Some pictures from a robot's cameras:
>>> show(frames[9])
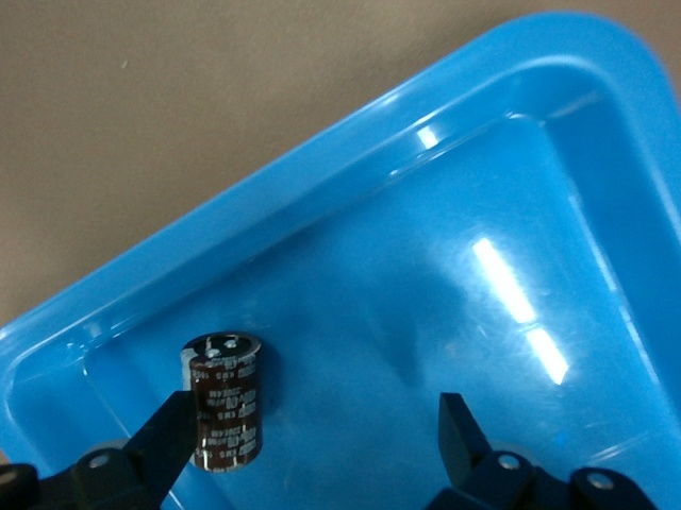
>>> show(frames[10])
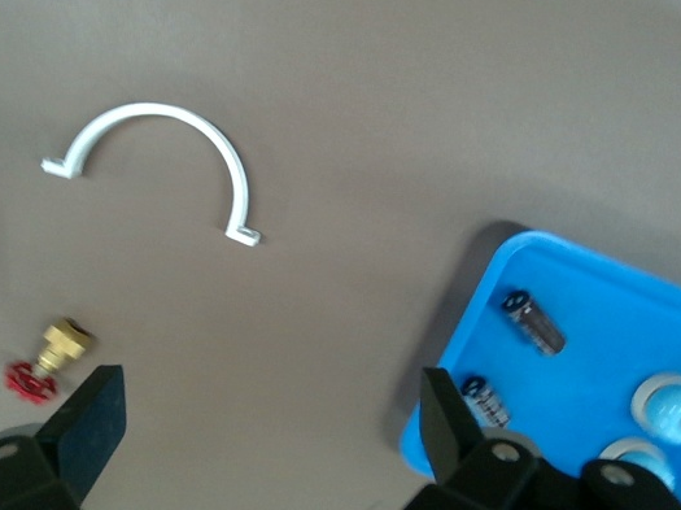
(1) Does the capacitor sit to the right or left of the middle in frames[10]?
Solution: right
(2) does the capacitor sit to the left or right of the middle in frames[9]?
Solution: left
